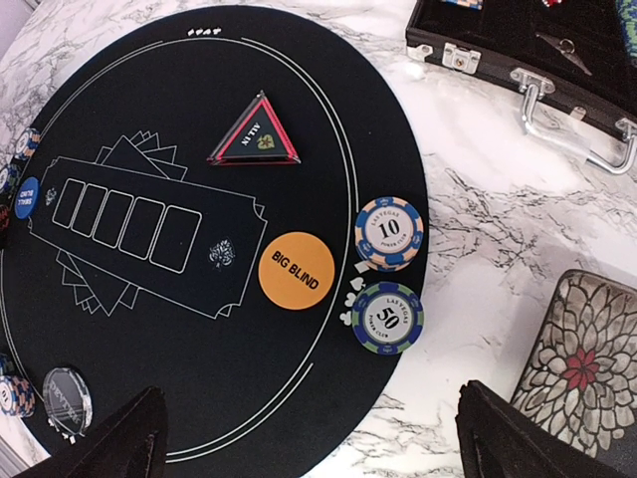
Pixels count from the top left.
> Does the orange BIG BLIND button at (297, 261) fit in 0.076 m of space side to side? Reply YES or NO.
YES
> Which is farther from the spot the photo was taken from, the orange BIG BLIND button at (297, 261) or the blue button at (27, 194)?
blue button
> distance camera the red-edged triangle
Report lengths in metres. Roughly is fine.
0.24
